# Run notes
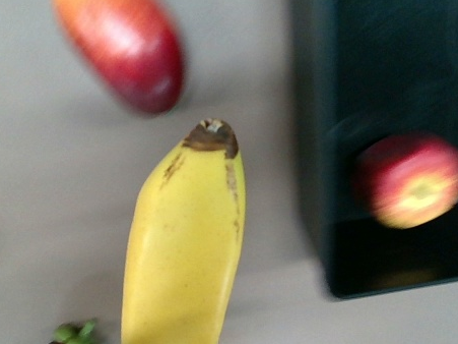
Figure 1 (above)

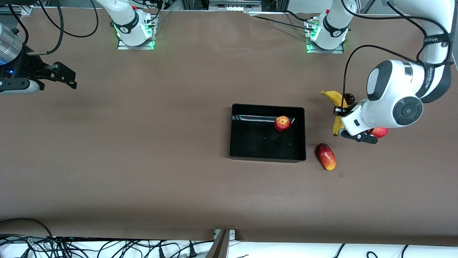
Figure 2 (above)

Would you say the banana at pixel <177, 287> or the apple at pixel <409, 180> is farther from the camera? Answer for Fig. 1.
The apple.
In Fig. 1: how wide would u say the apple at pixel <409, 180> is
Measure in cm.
7 centimetres.
